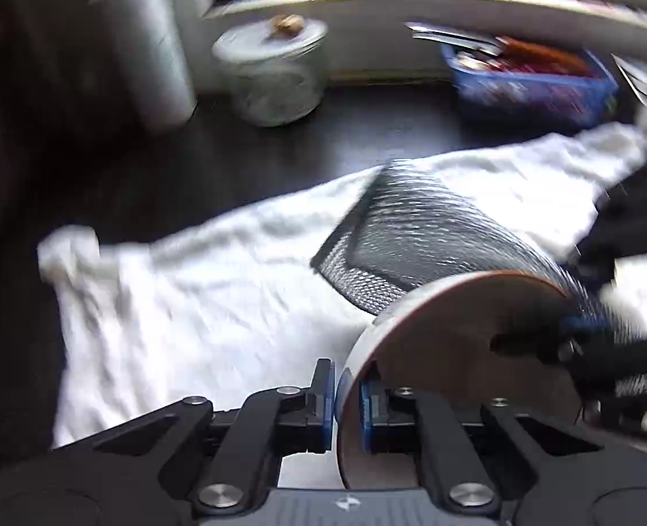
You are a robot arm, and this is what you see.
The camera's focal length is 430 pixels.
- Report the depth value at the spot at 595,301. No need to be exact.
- It's 14 centimeters away.
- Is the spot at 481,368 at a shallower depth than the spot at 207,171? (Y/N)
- Y
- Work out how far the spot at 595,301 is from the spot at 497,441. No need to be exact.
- That's roughly 9 centimeters.
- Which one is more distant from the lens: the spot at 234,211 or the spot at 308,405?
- The spot at 234,211 is further.
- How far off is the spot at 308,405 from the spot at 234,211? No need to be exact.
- Around 25 centimeters, point to point.
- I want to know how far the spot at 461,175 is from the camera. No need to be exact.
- I'd estimate 32 centimeters.
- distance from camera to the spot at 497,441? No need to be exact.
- That's 8 centimeters.
